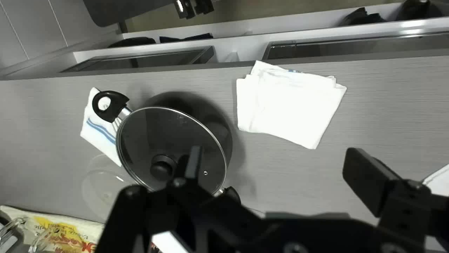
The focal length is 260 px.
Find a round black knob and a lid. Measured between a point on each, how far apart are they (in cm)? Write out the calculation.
Round black knob: pixel (161, 169), depth ≈ 49.3 cm
Lid: pixel (159, 133), depth ≈ 51.0 cm
Difference in the image plane ≈ 7.1 cm
Depth difference = 51.0 - 49.3 = 1.7 cm
Straight-line distance = sqrt(difference in the image plane^2 + depth difference^2) = sqrt(7.1^2 + 1.7^2) = 7.3 cm
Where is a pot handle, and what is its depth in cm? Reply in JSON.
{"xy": [108, 114], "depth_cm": 52.7}
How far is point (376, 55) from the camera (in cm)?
45.5
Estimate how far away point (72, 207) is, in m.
0.94
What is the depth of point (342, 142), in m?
0.54
